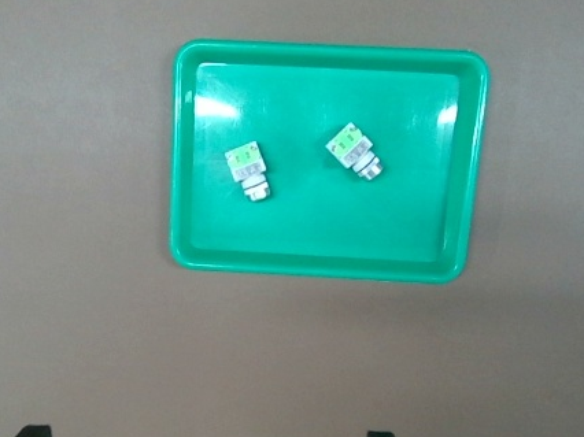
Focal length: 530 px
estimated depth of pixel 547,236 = 25.4 in.
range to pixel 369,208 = 24.9 in.
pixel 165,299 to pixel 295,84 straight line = 11.6 in.
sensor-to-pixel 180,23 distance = 23.5 in.
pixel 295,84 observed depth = 24.0 in.
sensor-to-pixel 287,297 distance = 25.3 in.
